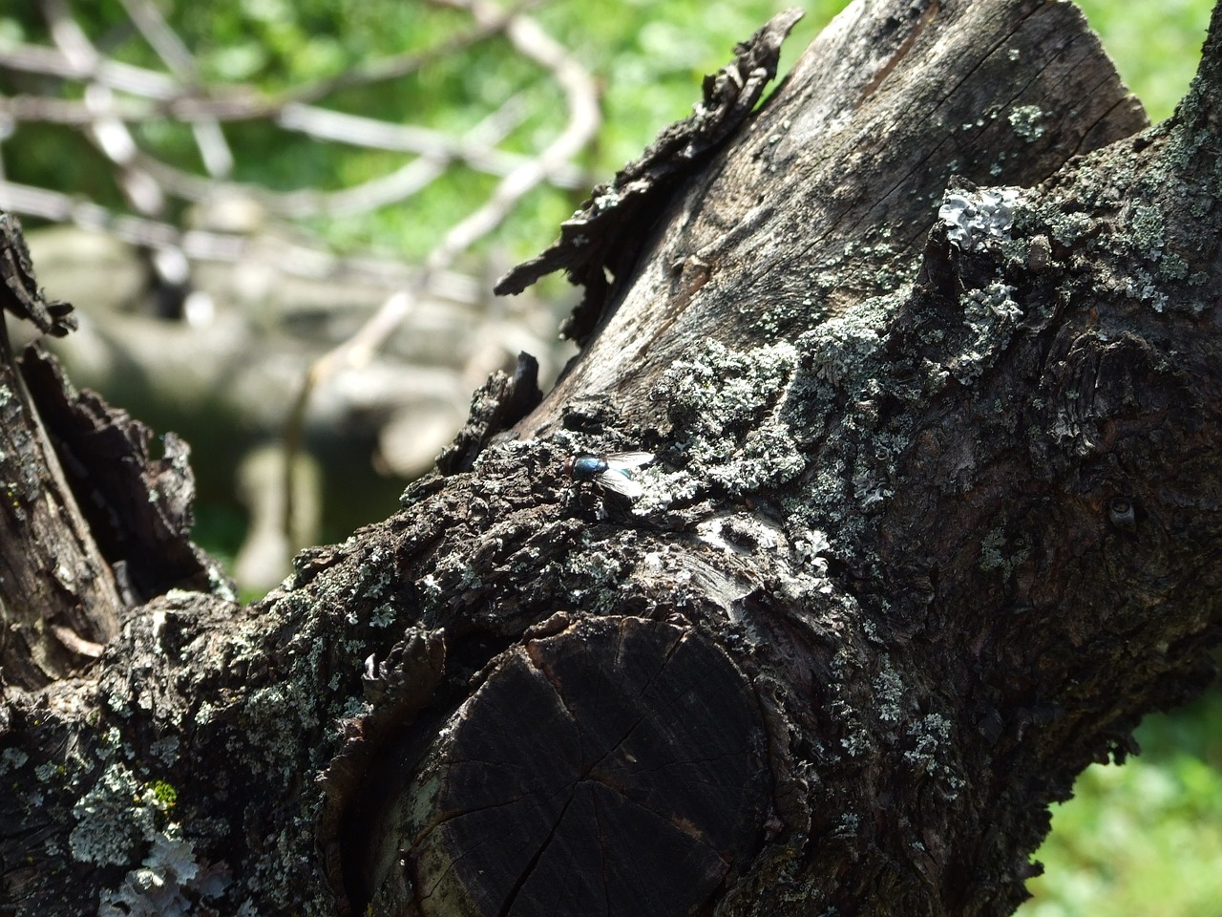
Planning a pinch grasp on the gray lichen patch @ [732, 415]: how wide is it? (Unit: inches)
That'd be about 0.8 inches.
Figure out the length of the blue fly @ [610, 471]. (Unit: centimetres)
1.2 centimetres.
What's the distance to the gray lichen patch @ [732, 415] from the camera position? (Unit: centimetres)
The camera is 23.2 centimetres from the gray lichen patch @ [732, 415].
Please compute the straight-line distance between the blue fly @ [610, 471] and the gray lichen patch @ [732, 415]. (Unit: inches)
They're about 0.7 inches apart.
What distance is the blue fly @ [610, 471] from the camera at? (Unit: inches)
Looks like 8.9 inches.
